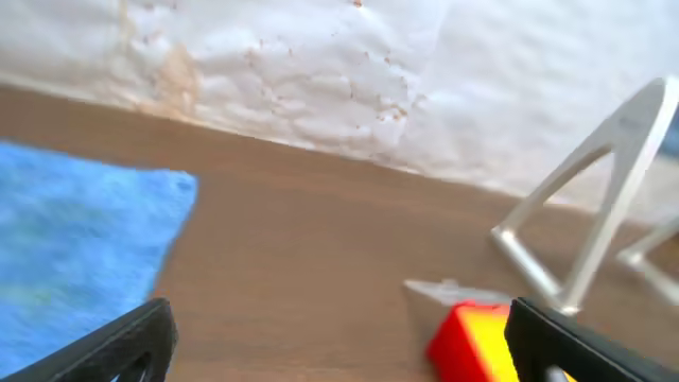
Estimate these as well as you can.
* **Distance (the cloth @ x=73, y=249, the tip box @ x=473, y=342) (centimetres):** 34
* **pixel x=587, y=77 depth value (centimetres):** 65
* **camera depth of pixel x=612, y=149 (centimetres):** 39
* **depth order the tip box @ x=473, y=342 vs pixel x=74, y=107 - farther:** pixel x=74, y=107
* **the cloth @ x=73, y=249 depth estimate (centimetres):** 29
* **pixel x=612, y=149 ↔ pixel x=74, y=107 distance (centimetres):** 71
